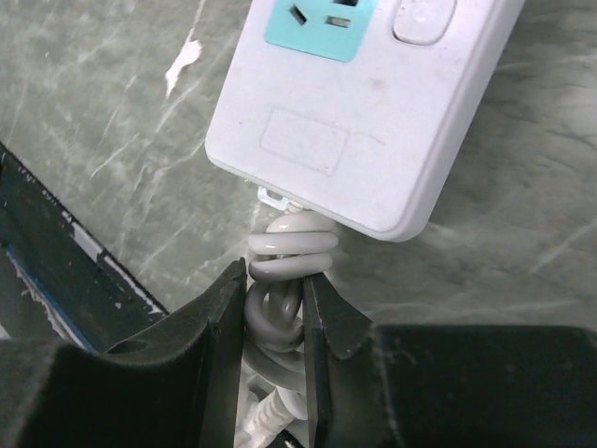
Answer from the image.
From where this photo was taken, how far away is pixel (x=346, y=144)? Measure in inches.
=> 4.7
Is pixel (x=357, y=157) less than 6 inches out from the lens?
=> yes
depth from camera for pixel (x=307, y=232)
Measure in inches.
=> 5.2
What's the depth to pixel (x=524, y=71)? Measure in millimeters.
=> 135
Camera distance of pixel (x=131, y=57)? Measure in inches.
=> 9.1
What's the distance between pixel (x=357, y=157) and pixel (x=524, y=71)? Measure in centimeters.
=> 6.9
